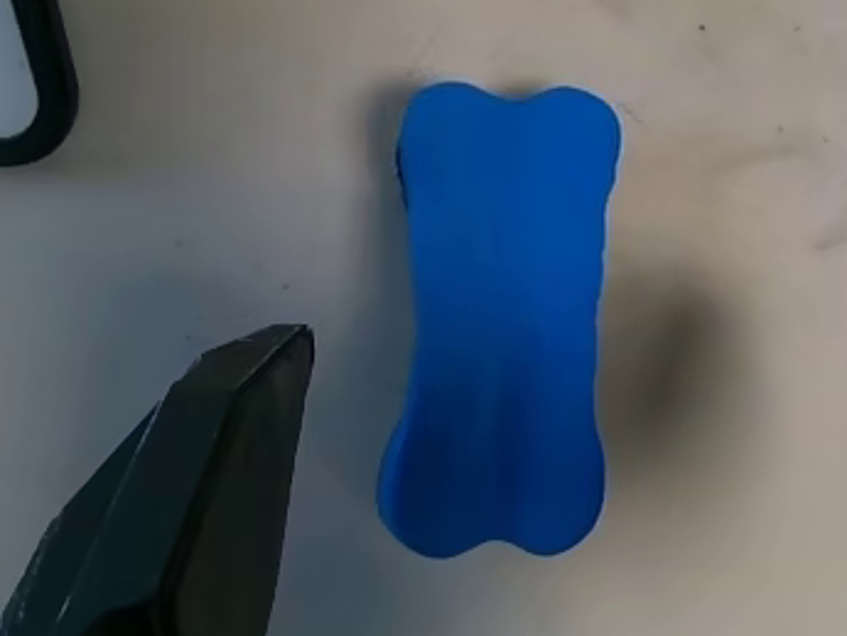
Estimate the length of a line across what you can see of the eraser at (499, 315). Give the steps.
True size ≈ 6.3 cm
Endpoints: (488, 541), (510, 97)
Apparent size = √((510 - 488)² + (541 - 97)²) = 445 px
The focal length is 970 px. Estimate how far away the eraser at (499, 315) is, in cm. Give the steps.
Distance from the camera = focal length · true size / apparent size = 970 · 6.3 / 445 = 13.7 cm
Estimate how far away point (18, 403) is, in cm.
15.6
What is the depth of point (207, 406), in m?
0.094
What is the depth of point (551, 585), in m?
0.147
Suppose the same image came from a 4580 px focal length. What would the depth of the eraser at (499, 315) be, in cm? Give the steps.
Distance from the camera = focal length · true size / apparent size = 4580 · 6.3 / 445 = 64.8 cm
